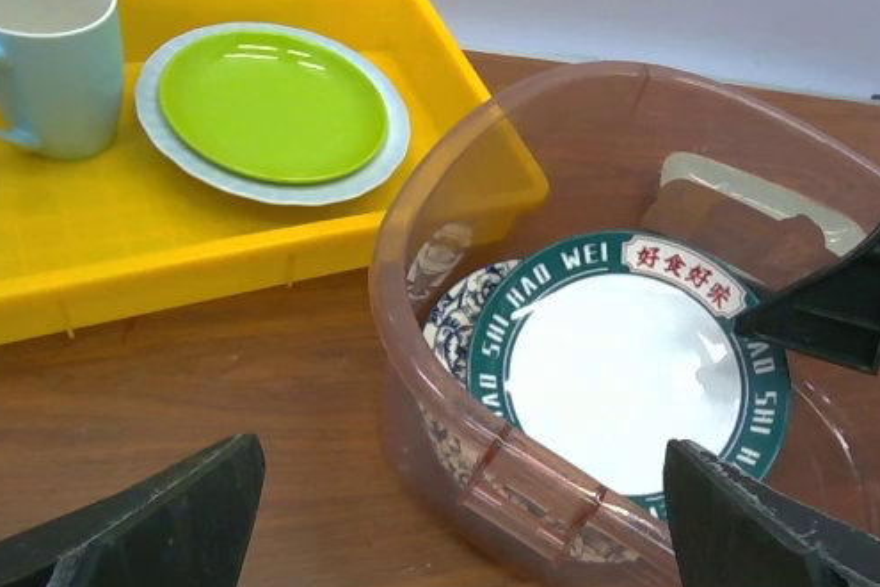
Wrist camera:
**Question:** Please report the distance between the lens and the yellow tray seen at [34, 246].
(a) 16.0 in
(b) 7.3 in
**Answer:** a

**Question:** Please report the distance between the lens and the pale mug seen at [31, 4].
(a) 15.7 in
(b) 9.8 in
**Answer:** a

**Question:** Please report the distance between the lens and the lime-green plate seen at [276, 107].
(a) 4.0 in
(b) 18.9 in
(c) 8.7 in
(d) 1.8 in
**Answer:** b

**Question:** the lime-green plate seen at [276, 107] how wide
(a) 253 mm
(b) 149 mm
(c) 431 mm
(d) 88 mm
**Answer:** b

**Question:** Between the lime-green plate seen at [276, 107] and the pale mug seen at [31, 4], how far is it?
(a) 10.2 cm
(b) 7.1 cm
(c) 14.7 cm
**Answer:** c

